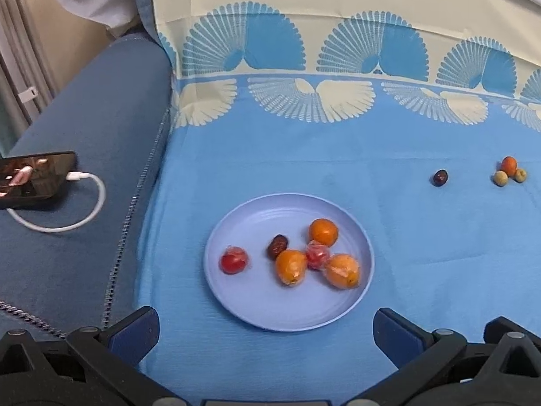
(1) If the only one of the phone and the loose dark date left unmoved is the one nearest the lens, is the loose dark date left unmoved?
Solution: No
(2) Would it be false to say the loose dark date is to the left of the phone from the camera's view?
Solution: Yes
(3) If a tracker's offset is estimated x minus true x (rightward positive), and it put the estimate on the phone when the truth was the loose dark date, is the offset positive or negative?
Solution: Negative
(4) In a depth map coloured red for near and blue for far, would the loose dark date be bluer than the phone?
Solution: Yes
